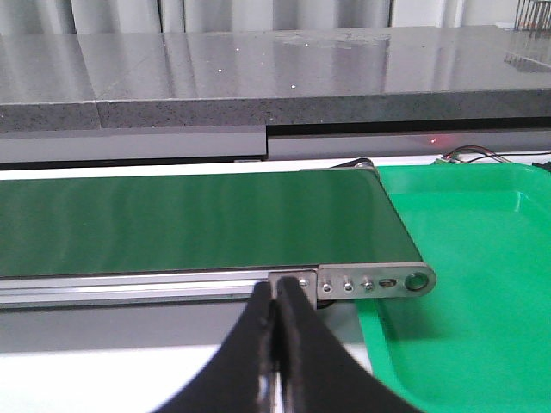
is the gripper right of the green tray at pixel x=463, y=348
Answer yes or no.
no
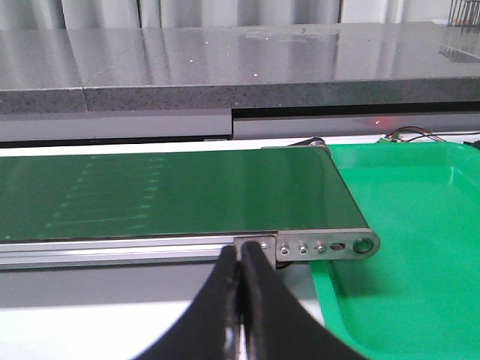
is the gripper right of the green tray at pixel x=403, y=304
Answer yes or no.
no
